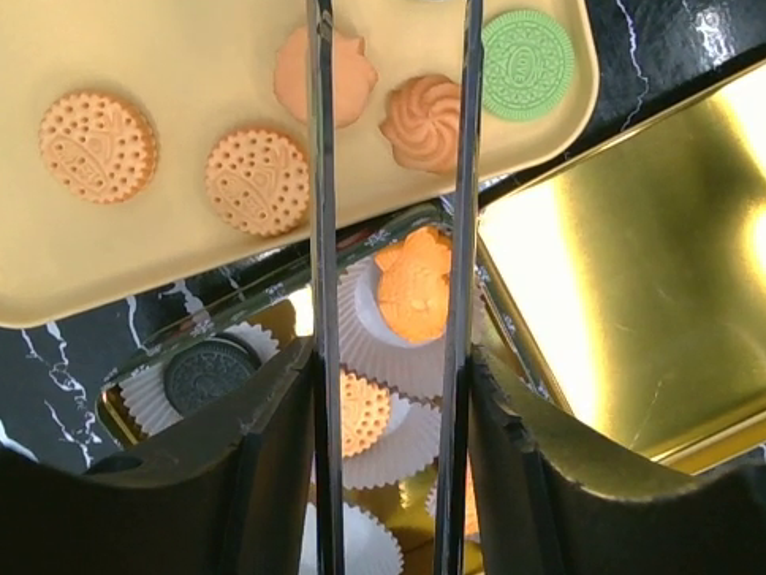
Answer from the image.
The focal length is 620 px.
[request] Rotate the picture 90 degrees clockwise: which edge, top or bottom, is the black cookie at (214, 368) now closer to?
[reply] top
[request] If this photo were printed on thin paper, held up to a light and viewed from the back, on which side would the black cookie at (214, 368) be: left or right?
[reply] right
[request] A caption banner slides in from one edge of the photo. From which edge, bottom or top, must it come to cover the black cookie at (214, 368) before the orange cookie at (98, 143)?
[reply] bottom
[request] If the photo were rotated a quarter turn counterclockwise, would the orange cookie at (98, 143) end up nearer the bottom or top?
[reply] bottom
[request] In OpenGL-style texture coordinates with v = 0 at the bottom of the image, which has the smaller v, the black cookie at (214, 368) or the orange cookie at (98, 143)?
[reply] the black cookie
